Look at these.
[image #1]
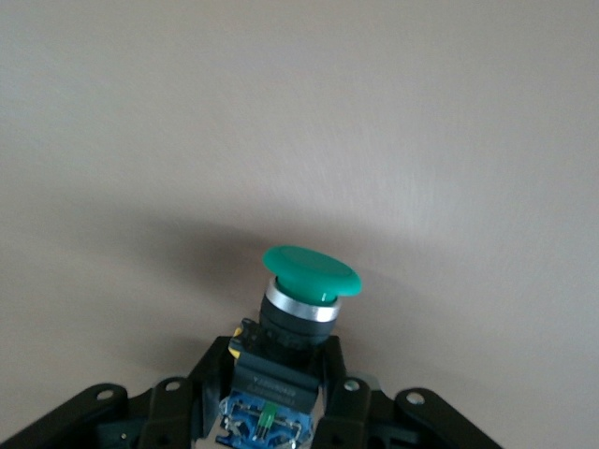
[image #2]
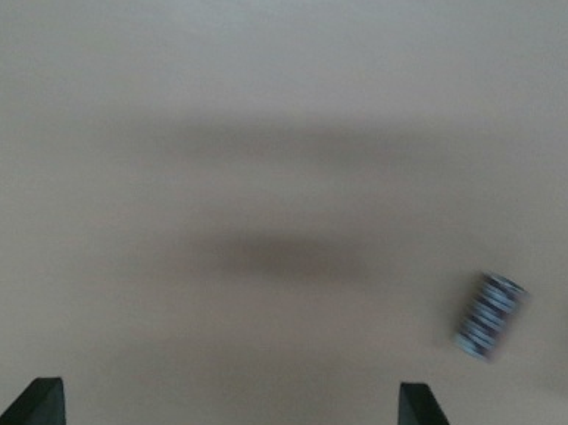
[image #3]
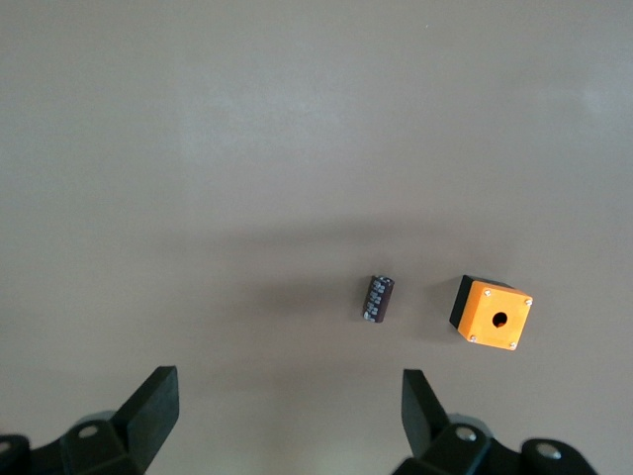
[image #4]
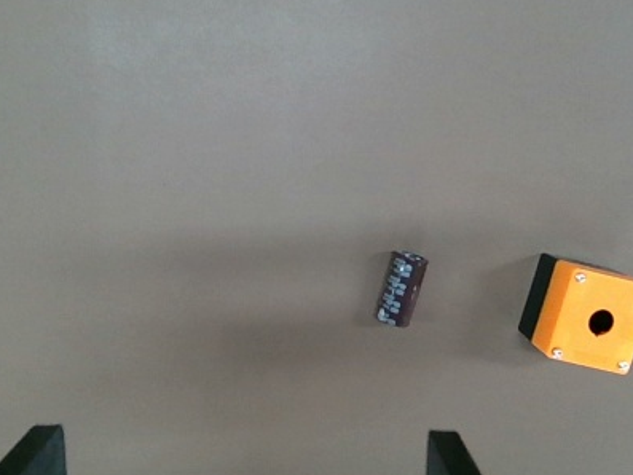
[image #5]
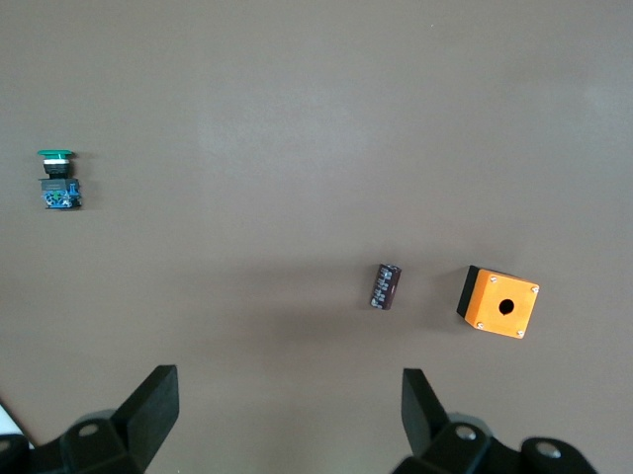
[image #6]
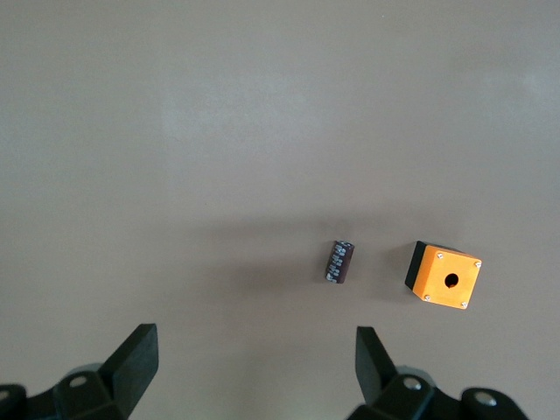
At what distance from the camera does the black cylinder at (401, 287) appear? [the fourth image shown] Roughly 536mm.
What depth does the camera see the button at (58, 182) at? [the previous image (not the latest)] Roughly 508mm.
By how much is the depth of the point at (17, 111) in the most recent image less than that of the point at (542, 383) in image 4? 110mm.
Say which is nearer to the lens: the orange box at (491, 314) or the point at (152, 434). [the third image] The point at (152, 434).
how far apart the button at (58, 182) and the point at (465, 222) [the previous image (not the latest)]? Roughly 569mm.
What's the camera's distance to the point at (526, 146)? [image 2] Roughly 428mm.
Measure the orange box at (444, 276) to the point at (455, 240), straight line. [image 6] Roughly 89mm.
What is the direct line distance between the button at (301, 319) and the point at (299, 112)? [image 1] Roughly 102mm.
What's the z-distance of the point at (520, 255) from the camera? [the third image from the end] Roughly 566mm.
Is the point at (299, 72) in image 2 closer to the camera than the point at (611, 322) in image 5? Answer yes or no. Yes.
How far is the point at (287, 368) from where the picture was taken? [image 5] Roughly 584mm.
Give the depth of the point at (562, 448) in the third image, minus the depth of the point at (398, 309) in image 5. -482mm.
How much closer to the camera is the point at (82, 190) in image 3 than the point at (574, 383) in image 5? 101mm.
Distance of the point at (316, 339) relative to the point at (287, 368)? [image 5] Roughly 65mm.
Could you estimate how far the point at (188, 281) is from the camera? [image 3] Roughly 537mm.
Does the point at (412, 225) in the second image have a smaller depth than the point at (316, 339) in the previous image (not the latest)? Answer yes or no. Yes.
